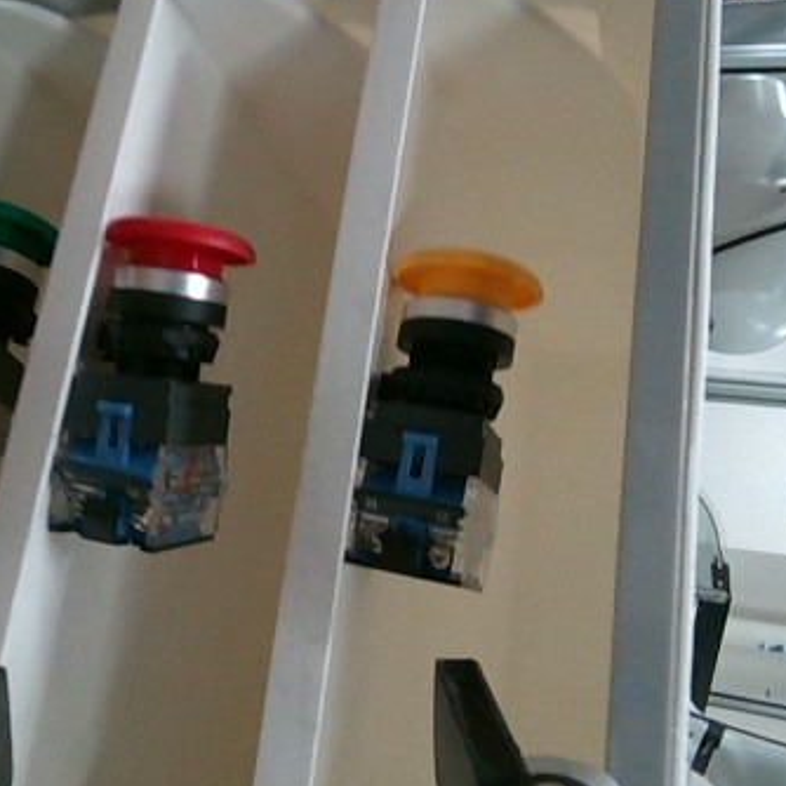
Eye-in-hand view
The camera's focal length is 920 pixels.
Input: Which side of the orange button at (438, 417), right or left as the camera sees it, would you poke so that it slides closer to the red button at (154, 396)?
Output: Right
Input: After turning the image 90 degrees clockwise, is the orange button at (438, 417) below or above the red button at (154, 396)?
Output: Below
